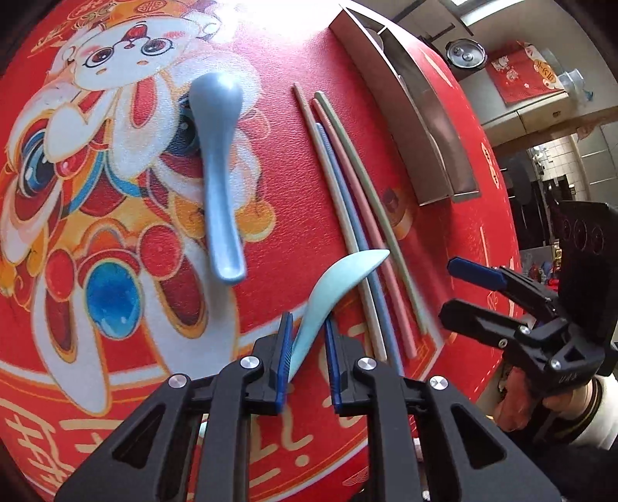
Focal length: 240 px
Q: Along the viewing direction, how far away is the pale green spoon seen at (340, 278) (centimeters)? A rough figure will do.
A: 12
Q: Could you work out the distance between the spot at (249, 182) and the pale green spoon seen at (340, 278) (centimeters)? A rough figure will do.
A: 8
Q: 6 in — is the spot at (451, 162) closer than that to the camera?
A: No
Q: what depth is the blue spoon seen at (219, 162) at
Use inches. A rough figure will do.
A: 5
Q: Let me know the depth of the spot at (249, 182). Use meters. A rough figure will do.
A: 0.13
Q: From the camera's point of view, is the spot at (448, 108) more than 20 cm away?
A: Yes
